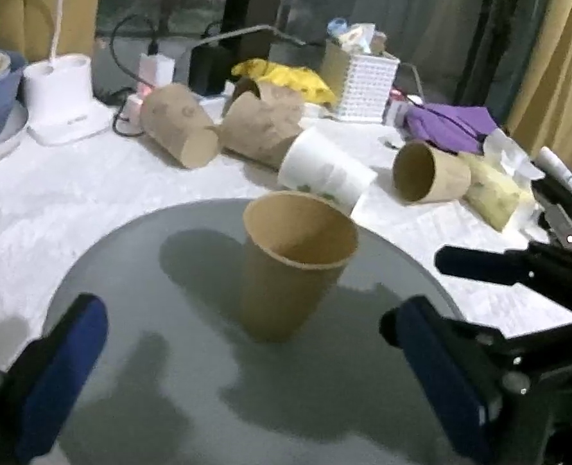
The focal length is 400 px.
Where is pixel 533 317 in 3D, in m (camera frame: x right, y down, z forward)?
(0.250, 0.090, 0.334)

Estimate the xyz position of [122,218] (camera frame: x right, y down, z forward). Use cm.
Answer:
(-14.0, -1.0, 31.8)

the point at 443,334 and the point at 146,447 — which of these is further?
the point at 146,447

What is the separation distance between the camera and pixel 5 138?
1.096ft

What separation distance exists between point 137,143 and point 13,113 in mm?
162

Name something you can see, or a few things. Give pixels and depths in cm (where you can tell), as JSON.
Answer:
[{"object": "round grey glass disc", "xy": [188, 454]}, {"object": "brown paper cup", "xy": [289, 267], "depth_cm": 20.4}]

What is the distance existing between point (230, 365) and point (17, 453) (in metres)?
0.180

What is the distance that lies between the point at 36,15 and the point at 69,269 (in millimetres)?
322

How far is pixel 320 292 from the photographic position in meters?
0.226

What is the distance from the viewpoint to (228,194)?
0.390 metres

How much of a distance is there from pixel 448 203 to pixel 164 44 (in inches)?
20.38

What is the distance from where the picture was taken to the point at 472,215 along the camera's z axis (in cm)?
46.2

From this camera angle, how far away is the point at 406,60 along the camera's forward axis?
0.967 metres

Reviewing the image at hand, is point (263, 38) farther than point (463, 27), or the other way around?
point (463, 27)

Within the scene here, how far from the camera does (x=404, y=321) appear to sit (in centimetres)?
11.5

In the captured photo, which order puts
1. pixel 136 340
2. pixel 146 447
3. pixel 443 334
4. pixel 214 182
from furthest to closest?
pixel 214 182
pixel 136 340
pixel 146 447
pixel 443 334

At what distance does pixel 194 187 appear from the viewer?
38.4 cm

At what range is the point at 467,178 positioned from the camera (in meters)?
0.450
